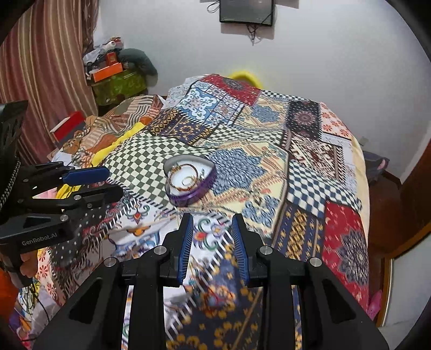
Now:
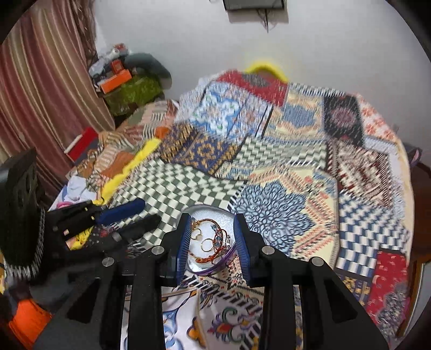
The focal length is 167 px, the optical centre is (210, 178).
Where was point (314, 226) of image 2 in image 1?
[266, 173]
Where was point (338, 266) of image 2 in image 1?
[288, 198]
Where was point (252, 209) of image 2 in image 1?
[220, 162]
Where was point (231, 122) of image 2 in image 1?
[209, 112]
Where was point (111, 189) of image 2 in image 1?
[102, 156]
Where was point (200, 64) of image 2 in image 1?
[187, 67]
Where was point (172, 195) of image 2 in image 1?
[159, 154]
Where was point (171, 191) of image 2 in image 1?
[158, 152]
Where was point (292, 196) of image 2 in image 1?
[251, 157]
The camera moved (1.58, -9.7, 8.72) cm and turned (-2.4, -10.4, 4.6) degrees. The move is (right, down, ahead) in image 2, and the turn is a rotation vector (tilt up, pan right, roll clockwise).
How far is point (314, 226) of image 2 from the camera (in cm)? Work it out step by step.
Match in image 1: (266, 173)
Lens distortion: too large to triangulate
Depth by eye ~ 18.5 cm
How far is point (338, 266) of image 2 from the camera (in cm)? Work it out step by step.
Match in image 1: (288, 198)
Lens distortion: too large to triangulate
Depth by eye ~ 13.8 cm
